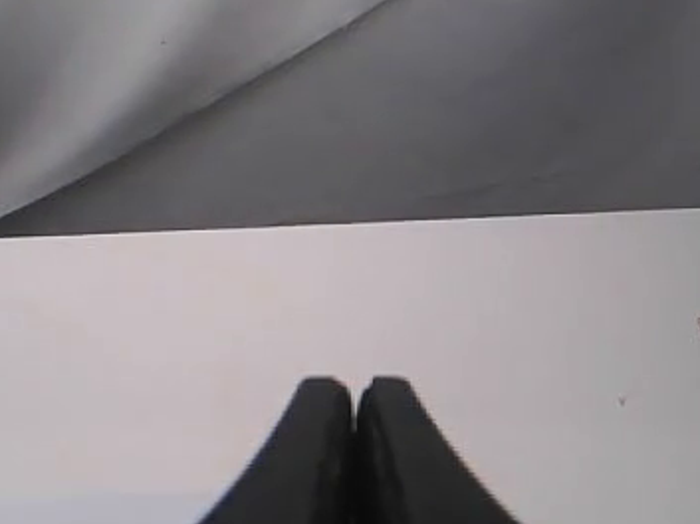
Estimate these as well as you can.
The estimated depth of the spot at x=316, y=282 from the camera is 0.648 meters.
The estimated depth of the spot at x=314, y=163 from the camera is 1.003 meters.
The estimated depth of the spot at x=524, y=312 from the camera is 0.588 meters.
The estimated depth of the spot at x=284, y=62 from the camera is 0.949 meters.
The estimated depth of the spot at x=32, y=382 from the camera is 0.603 meters.
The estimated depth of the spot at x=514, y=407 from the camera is 0.519 meters.
